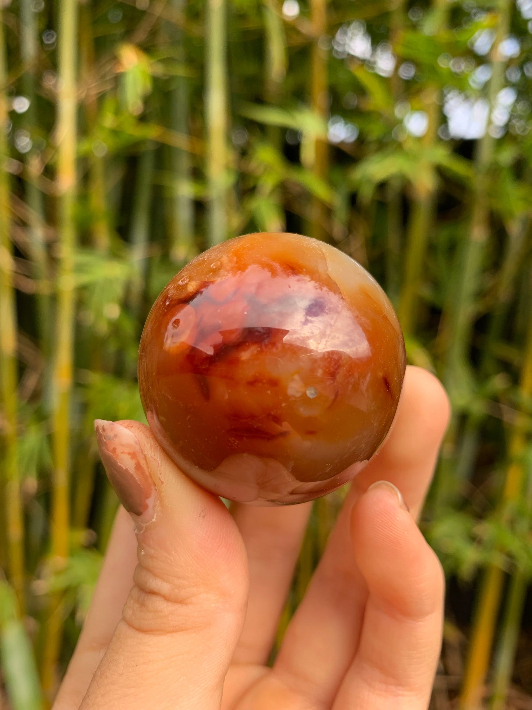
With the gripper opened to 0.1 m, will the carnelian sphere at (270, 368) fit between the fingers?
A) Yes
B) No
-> A)
